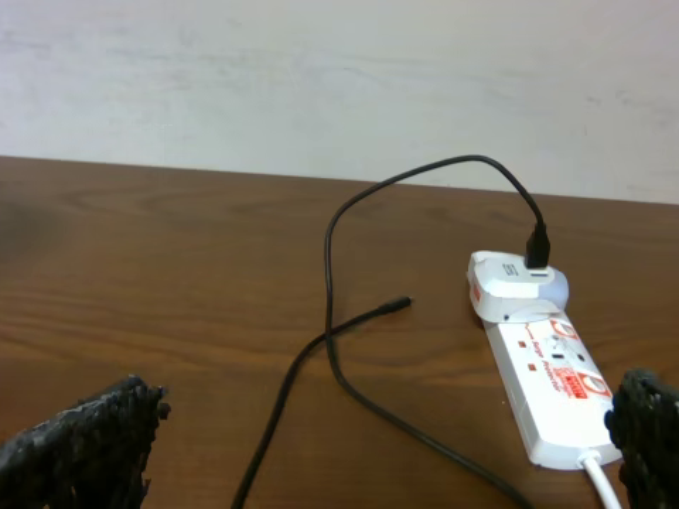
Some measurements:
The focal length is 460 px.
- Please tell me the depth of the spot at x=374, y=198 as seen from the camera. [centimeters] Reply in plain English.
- Its depth is about 58.1 centimetres.
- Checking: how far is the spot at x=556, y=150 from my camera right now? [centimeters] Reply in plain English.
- That's 57.8 centimetres.
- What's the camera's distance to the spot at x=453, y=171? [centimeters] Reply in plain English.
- Around 60.7 centimetres.
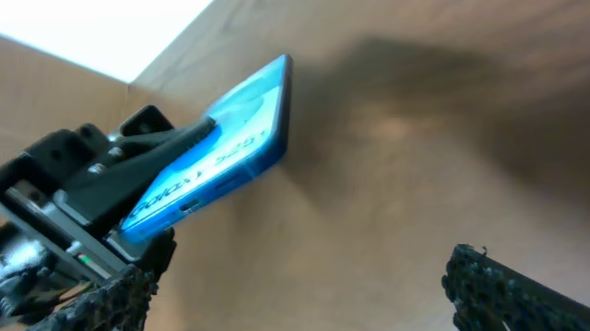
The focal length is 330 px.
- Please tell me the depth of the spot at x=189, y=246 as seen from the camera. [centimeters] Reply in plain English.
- Its depth is about 43.3 centimetres.
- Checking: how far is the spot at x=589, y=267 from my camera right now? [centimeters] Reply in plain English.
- That's 15.6 centimetres.
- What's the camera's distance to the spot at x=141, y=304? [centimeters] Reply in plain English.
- Around 8.9 centimetres.
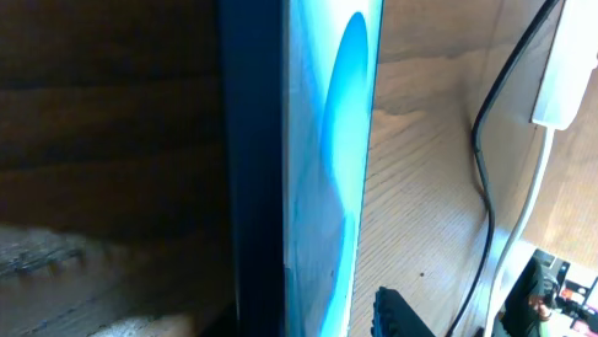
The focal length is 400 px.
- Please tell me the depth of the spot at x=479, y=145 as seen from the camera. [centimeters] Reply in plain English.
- Its depth is about 22.7 centimetres.
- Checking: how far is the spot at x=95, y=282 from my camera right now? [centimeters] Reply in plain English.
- That's 7.7 centimetres.
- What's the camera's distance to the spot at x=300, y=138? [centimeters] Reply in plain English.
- Around 6.7 centimetres.
